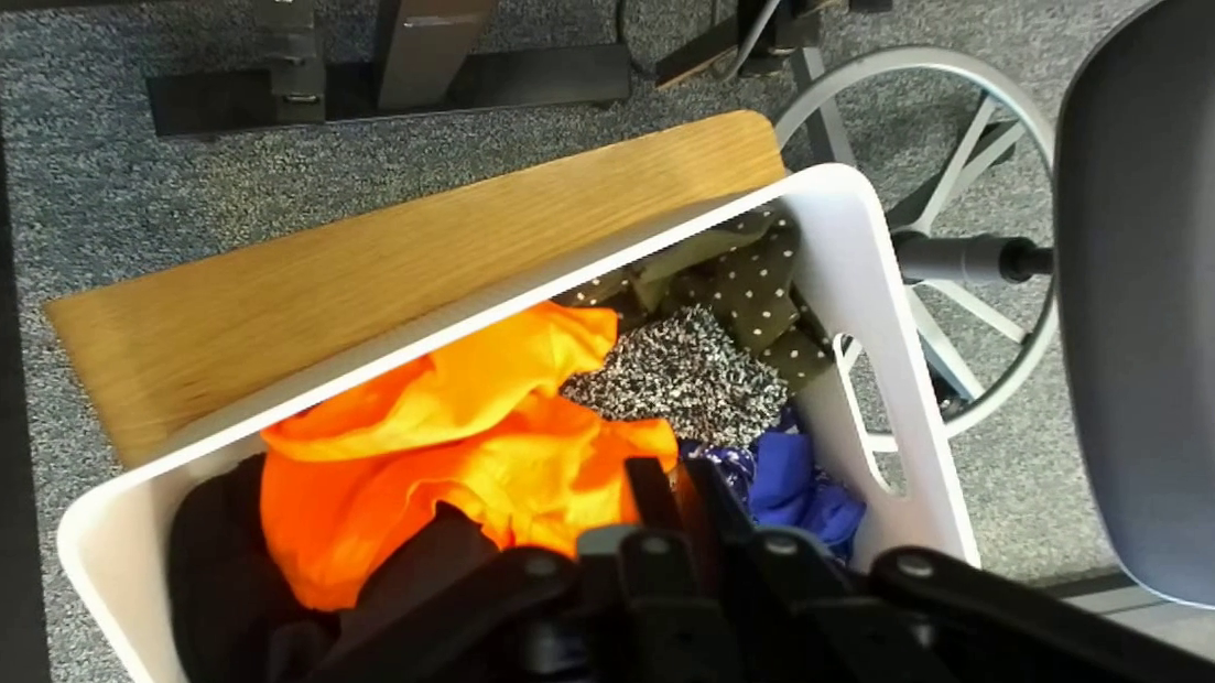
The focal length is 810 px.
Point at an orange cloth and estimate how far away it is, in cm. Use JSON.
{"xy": [458, 431], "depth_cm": 38.9}
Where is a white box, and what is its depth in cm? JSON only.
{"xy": [115, 524], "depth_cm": 35.9}
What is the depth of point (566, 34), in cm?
117.4
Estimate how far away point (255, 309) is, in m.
0.481
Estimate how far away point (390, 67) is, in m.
0.834
